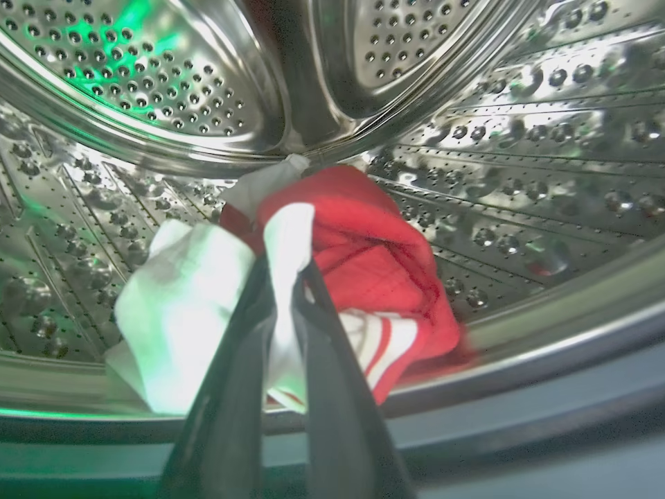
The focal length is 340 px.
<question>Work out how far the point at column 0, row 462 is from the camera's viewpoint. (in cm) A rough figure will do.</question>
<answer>10 centimeters.</answer>
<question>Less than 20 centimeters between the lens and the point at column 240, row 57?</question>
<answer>No.</answer>
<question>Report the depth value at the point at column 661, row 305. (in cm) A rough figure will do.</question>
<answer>13 centimeters.</answer>
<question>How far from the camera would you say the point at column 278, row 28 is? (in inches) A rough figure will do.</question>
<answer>12 inches.</answer>
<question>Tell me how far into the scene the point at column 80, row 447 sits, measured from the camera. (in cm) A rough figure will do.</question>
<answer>12 centimeters.</answer>
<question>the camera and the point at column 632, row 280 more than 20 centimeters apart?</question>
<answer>No.</answer>
